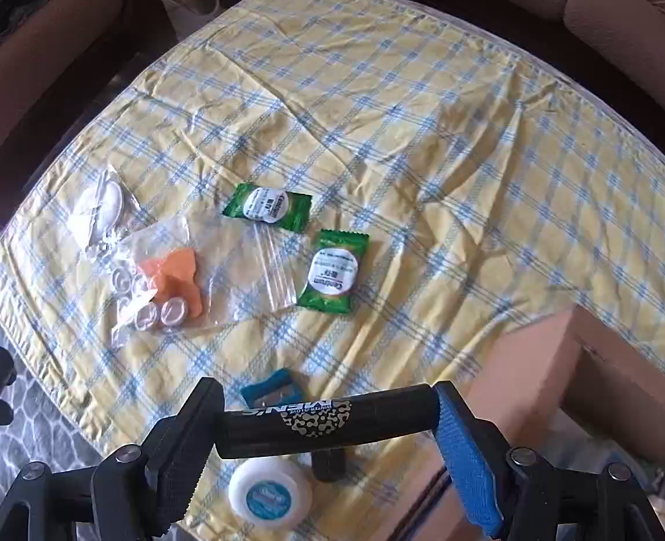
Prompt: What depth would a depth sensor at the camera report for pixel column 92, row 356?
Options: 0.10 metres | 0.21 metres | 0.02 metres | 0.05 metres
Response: 0.21 metres

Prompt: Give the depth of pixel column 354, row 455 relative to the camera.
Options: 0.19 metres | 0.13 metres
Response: 0.19 metres

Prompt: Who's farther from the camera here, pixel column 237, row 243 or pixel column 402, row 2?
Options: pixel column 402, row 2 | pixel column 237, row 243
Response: pixel column 402, row 2

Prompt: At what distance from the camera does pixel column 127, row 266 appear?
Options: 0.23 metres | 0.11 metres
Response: 0.23 metres

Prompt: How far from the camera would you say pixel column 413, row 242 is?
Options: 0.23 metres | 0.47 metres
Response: 0.23 metres

